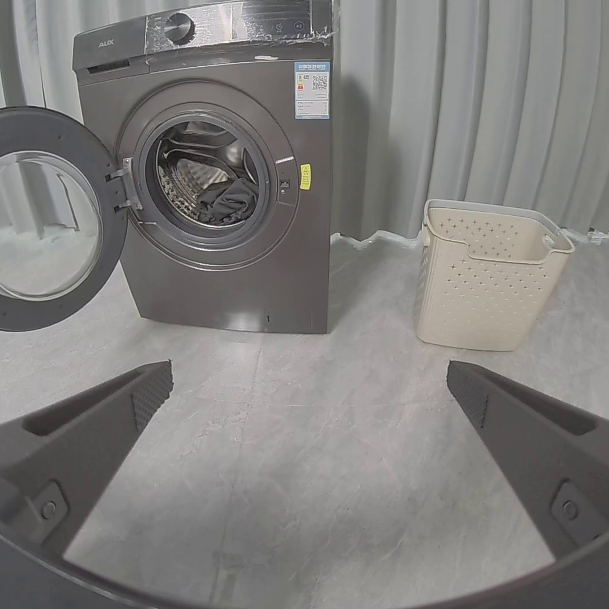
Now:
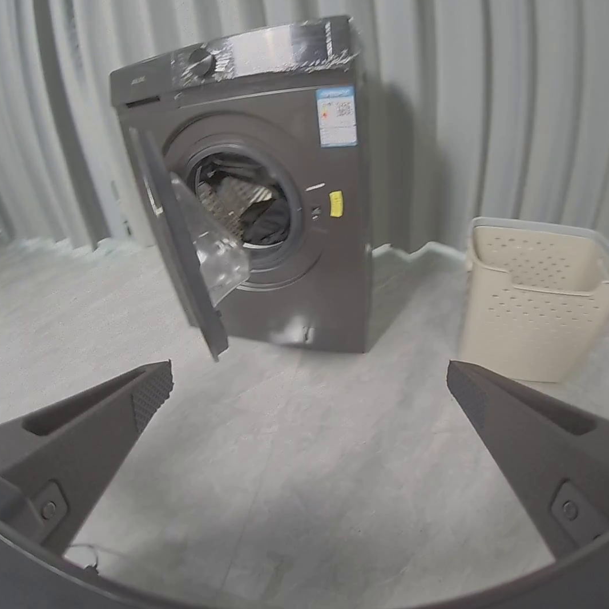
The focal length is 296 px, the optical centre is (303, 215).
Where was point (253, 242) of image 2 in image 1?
[213, 223]
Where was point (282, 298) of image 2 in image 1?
[244, 279]
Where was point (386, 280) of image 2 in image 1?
[341, 265]
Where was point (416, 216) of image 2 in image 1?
[367, 204]
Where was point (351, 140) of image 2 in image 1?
[324, 113]
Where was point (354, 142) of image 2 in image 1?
[326, 116]
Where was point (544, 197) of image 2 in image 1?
[486, 189]
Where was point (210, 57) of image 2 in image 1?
[189, 23]
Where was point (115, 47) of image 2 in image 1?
[75, 19]
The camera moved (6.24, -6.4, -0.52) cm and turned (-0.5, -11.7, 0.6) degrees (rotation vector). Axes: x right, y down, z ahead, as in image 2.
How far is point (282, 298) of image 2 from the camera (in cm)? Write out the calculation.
Same point in image 1: (244, 279)
Lens distortion: small
Without the rotation = (244, 279) rotated by (0.5, 11.7, -0.6) degrees = (306, 275)
Disparity in x = 306 - 282 = 24 px
Pixels from centre = 306 - 303 = 3 px
Depth = (focal length * move right - pixels from centre * move ahead) / disparity = (296 * 6.24 - 3 * (-0.52)) / 24 = (1847.04 - (-1.56)) / 24 = 1848.6 / 24 = 77.0 cm
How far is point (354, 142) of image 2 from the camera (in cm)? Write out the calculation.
Same point in image 1: (326, 116)
Lens distortion: small
Without the rotation = (326, 116) rotated by (0.5, 11.7, -0.6) degrees = (388, 109)
Disparity in x = 388 - 354 = 34 px
Pixels from centre = 388 - 303 = 85 px
Depth = (focal length * move right - pixels from centre * move ahead) / disparity = (296 * 6.24 - 85 * (-0.52)) / 34 = (1847.04 - (-44.2)) / 34 = 1891.24 / 34 = 55.6 cm
